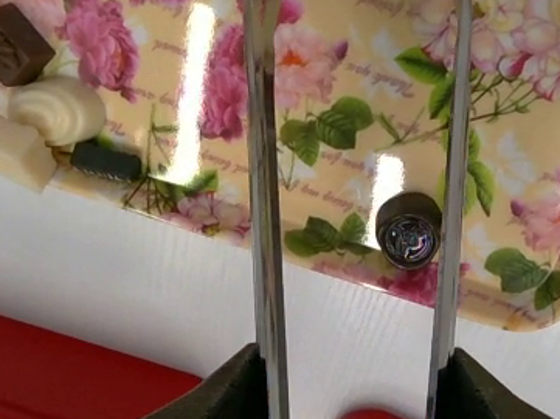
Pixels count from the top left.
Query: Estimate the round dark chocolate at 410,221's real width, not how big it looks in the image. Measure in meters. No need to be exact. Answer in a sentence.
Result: That'd be about 0.02 m.
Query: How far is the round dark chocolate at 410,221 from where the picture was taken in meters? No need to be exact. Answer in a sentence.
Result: The depth is 0.23 m.
